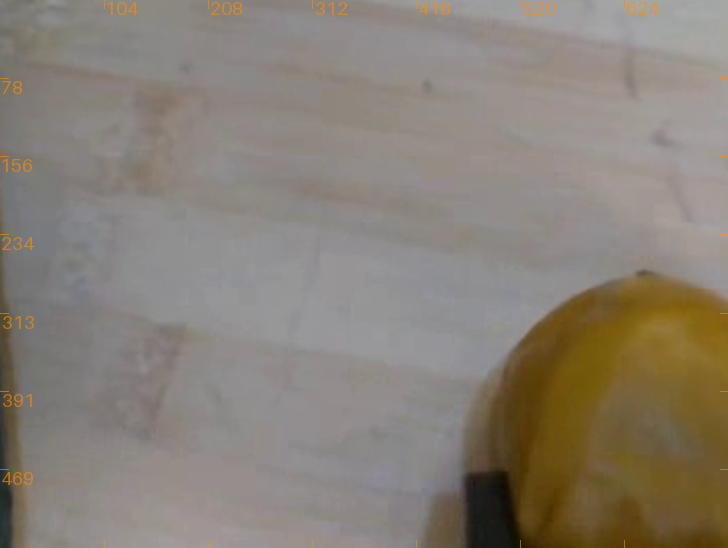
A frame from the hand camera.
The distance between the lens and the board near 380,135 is 27 cm.
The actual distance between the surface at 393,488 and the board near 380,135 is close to 8 cm.
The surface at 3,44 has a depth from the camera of 29 cm.
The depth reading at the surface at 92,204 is 27 cm.
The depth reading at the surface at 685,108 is 27 cm.
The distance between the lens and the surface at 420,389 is 26 cm.
